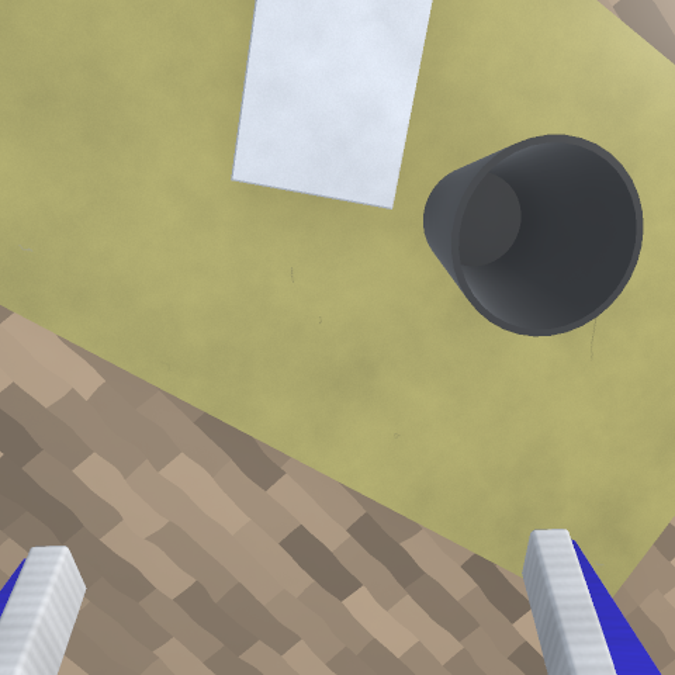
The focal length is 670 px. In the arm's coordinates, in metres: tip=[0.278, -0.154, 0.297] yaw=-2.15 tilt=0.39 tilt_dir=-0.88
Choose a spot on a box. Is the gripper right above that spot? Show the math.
Box: pixel (329, 96)
Spot straight below the gripper: (275, 295)
Gap right in the picture ~ 0.031 m
Gap up in the picture ~ 0.098 m
Picture right, in the arm's axes = (cos(yaw), sin(yaw)) = (cos(-2.15), sin(-2.15)) = (-0.547, -0.837)
Picture up, in the arm's axes = (-sin(yaw), cos(yaw)) = (0.837, -0.547)
Move = gap right * picture right + gap up * picture up = 0.031 * (-0.547, -0.837) + 0.098 * (0.837, -0.547) = (0.065, -0.080) m
New position = tip + move = (0.278, -0.154) + (0.065, -0.080) = (0.343, -0.234) m
Distance to move = sqrt(0.065**2 + (-0.080)**2) = 0.103 m
Lined up (within 0.02 m)? 0.103 >= 0.02, so no
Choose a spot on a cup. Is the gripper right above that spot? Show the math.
Cup: pixel (537, 232)
Spot straight below the gripper: (275, 295)
Gap right in the picture ~ 0.135 m
Gap up in the picture ~ 0.030 m
Picture right, in the arm's axes = (cos(yaw), sin(yaw)) = (cos(-2.15), sin(-2.15)) = (-0.547, -0.837)
Picture up, in the arm's axes = (-sin(yaw), cos(yaw)) = (0.837, -0.547)
Move = gap right * picture right + gap up * picture up = 0.135 * (-0.547, -0.837) + 0.030 * (0.837, -0.547) = (-0.049, -0.129) m
New position = tip + move = (0.278, -0.154) + (-0.049, -0.129) = (0.229, -0.283) m
Distance to move = sqrt((-0.049)**2 + (-0.129)**2) = 0.138 m
Lined up (within 0.02 m)? 0.138 >= 0.02, so no
